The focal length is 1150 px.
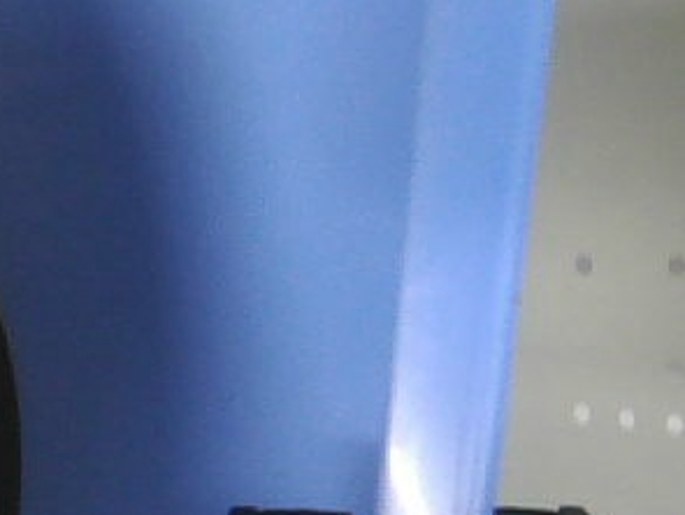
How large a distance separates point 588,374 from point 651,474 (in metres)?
0.120

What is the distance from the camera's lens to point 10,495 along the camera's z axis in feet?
0.645

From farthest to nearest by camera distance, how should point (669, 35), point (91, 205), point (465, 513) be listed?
point (669, 35) → point (91, 205) → point (465, 513)

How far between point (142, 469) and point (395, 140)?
7.2 centimetres

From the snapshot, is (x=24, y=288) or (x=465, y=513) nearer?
(x=465, y=513)

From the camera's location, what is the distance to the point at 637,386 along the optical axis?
1170 mm

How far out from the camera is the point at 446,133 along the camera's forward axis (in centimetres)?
10.4

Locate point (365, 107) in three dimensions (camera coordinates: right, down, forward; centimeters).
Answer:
(0.3, -2.0, 15.7)

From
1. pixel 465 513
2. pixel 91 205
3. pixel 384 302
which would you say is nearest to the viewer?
pixel 465 513

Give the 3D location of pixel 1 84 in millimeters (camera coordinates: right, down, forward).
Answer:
(-59, -30, 205)

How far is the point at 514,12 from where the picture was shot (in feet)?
0.328

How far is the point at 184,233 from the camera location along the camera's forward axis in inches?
7.26

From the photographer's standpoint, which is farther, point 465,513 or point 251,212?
point 251,212

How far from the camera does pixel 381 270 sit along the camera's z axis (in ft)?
0.520

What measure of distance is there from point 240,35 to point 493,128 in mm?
79

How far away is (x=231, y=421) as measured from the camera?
17.7 centimetres

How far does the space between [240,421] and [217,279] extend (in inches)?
0.88

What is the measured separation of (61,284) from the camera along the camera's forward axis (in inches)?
7.84

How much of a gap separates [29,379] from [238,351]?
0.046 m

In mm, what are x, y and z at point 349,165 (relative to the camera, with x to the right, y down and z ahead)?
(1, -13, 160)

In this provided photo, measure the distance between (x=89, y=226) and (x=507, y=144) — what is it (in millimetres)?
112

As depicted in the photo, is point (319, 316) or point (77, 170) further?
point (77, 170)

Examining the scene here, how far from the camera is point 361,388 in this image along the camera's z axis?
0.160 meters
